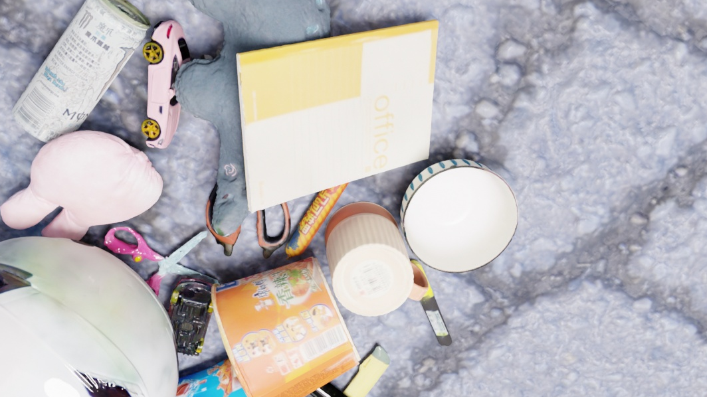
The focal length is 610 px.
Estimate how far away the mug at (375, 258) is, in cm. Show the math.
Endpoints: (339, 208), (392, 311)
Actual span ≈ 11.9 cm
Span in pixels = √((392 - 339)² + (311 - 208)²) = 116 px
Distance = focal length × actual span / span in pixels = 610 × 11.9 / 116 = 62.6 cm
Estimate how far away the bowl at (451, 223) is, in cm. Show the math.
Endpoints: (400, 215), (518, 215)
Actual span ≈ 12.1 cm
Span in pixels = 518 - 400 = 118 px
Distance = focal length × actual span / span in pixels = 610 × 12.1 / 118 = 62.6 cm
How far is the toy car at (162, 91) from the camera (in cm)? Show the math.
Endpoints: (166, 20), (165, 148)
Actual span ≈ 12.2 cm
Span in pixels = √((166 - 165)² + (148 - 20)²) = 128 px
Distance = focal length × actual span / span in pixels = 610 × 12.2 / 128 = 58.1 cm
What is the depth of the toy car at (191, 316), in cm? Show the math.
Endpoints: (192, 277), (191, 355)
Actual span ≈ 8.7 cm
Span in pixels = √((192 - 191)² + (355 - 277)²) = 78 px
Distance = focal length × actual span / span in pixels = 610 × 8.7 / 78 = 68.0 cm
